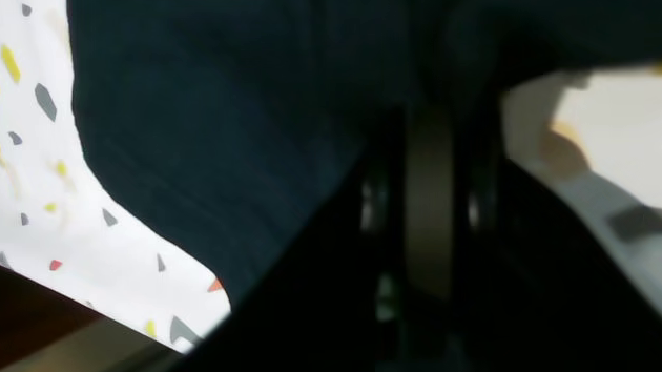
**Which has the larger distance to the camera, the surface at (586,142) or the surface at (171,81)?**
the surface at (171,81)

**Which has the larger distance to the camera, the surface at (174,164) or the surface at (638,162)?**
the surface at (174,164)

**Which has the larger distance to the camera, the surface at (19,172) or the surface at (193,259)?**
the surface at (19,172)

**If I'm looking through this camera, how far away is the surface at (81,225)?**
around 0.249 metres

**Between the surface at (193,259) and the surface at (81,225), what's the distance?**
around 0.076 metres

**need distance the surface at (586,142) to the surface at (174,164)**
around 0.118 metres

